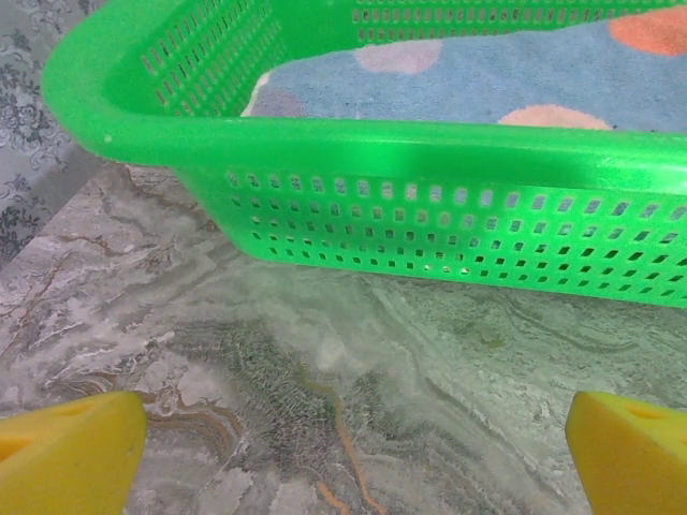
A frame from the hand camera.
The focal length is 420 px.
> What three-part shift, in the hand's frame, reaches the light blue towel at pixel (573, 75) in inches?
4.0 inches right, 2.5 inches up and 5.8 inches forward, gripper frame.
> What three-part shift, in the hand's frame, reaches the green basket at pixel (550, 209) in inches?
2.3 inches right, 1.2 inches up and 2.1 inches forward, gripper frame.
